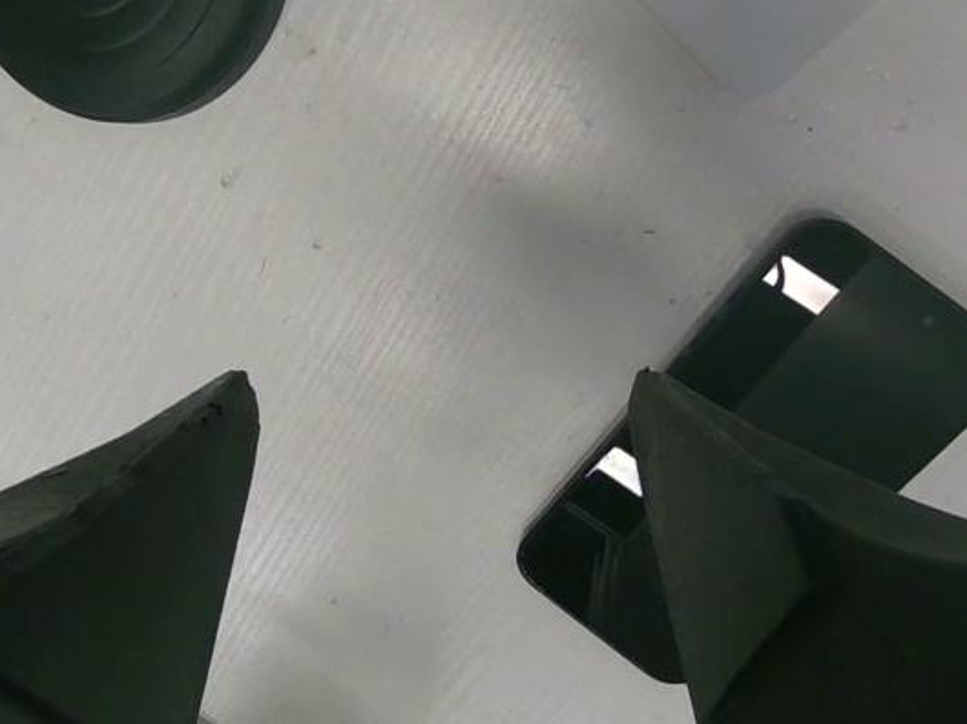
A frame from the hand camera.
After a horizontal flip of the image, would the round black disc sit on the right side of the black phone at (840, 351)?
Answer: yes
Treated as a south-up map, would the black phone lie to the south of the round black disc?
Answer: no
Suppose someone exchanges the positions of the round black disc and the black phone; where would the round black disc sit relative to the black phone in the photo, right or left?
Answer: right
